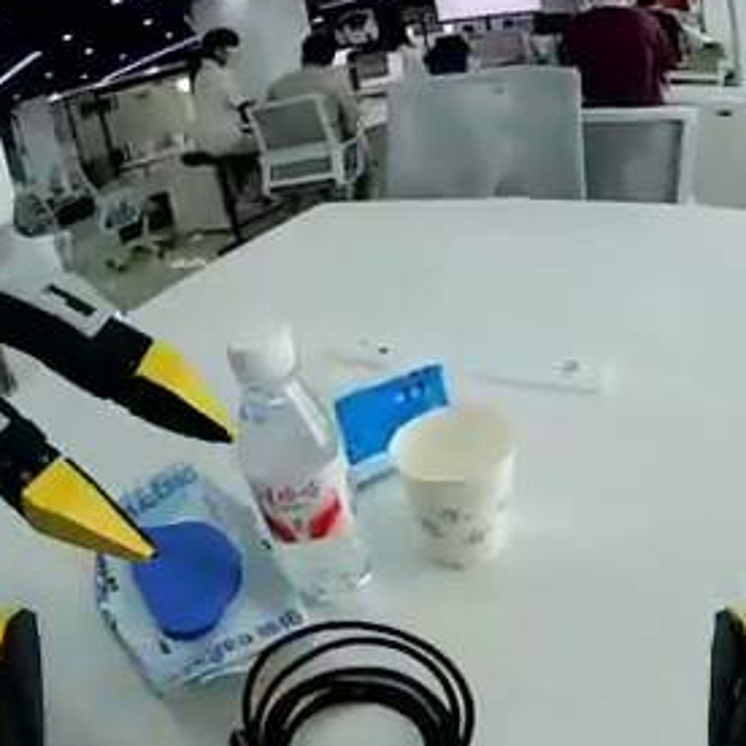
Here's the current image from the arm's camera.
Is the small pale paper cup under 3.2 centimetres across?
No
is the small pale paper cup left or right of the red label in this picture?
Right
